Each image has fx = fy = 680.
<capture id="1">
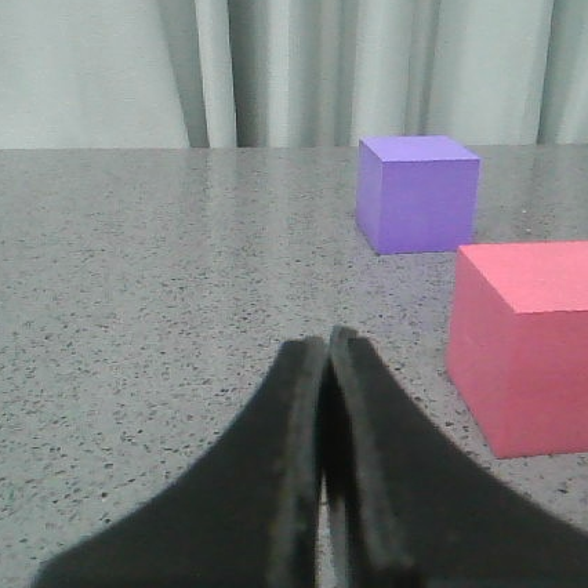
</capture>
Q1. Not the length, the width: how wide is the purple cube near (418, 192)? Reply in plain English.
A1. Around 0.080m across.

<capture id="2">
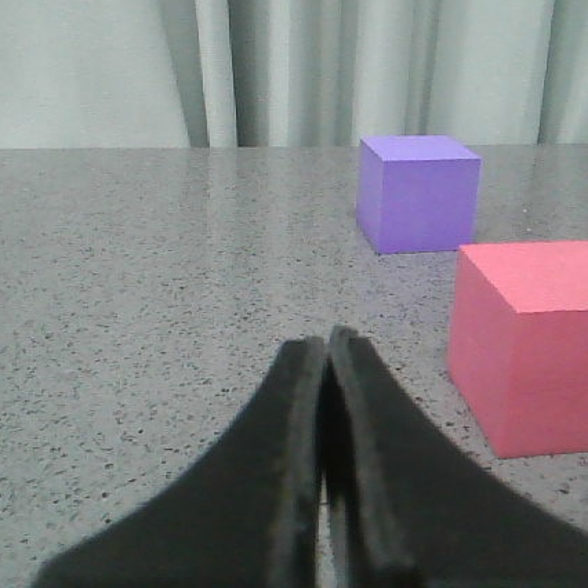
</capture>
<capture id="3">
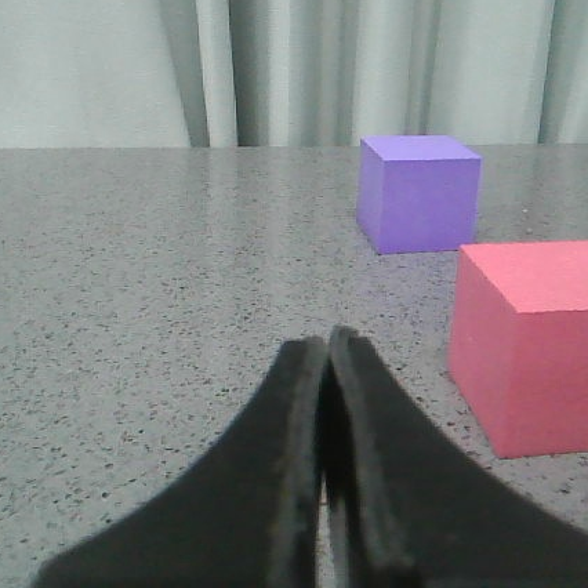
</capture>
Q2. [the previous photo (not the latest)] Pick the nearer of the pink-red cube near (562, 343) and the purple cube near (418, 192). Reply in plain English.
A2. The pink-red cube is closer.

